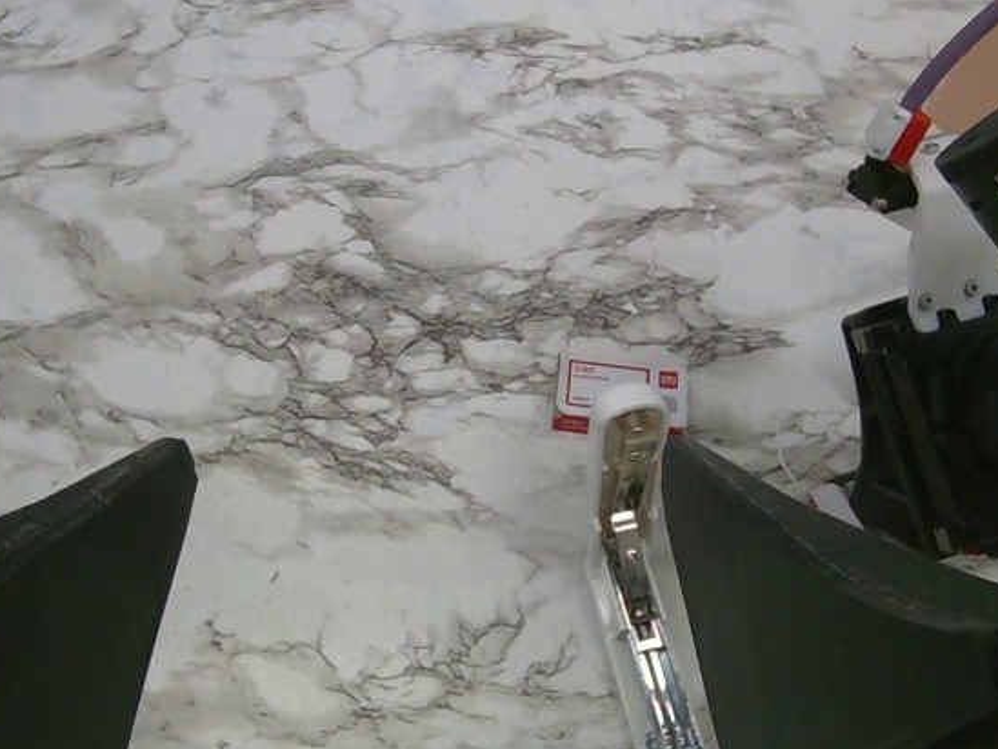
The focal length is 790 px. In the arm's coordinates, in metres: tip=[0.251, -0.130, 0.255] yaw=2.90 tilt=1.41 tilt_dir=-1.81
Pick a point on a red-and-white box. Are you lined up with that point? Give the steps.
Red-and-white box: pixel (571, 411)
Going straight down, the gripper lands at: (435, 671)
Gap right in the image ≈ 0.069 m
Gap up in the image ≈ 0.123 m
Image right, in the arm's axes = (cos(yaw), sin(yaw)) = (cos(2.90), sin(2.90)) = (-0.971, 0.239)
Image up, in the arm's axes = (-sin(yaw), cos(yaw)) = (-0.239, -0.971)
Move = gap right × image right + gap up × image up = 0.069 × (-0.971, 0.239) + 0.123 × (-0.239, -0.971) = (-0.096, -0.103) m
Target = tip + move = (0.251, -0.130) + (-0.096, -0.103) = (0.155, -0.233) m
Distance to move = √((-0.096)² + (-0.103)²) = 0.141 m
Lined up (within 0.02 m)? 0.141 ≥ 0.02, so no
